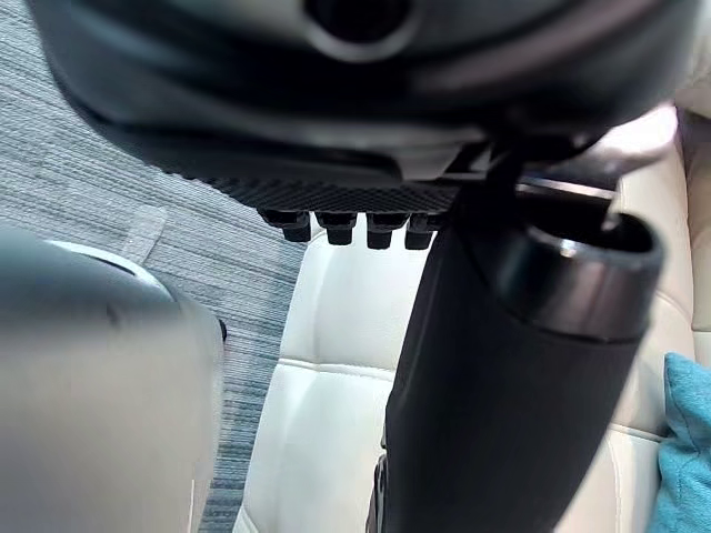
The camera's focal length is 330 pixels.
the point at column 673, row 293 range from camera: 521 mm
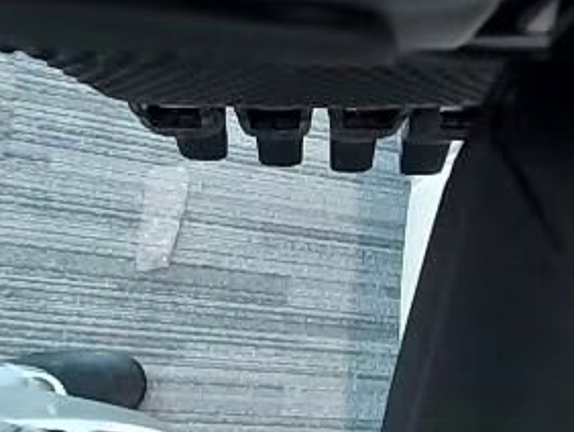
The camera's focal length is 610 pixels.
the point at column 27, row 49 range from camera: 66 mm
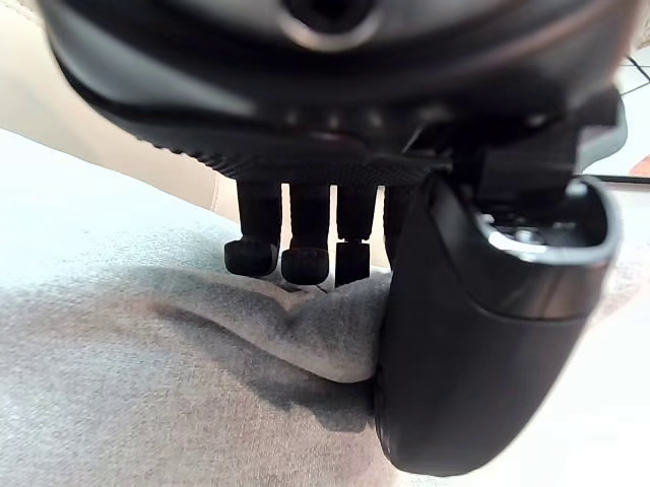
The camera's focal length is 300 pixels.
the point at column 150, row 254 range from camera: 93 mm
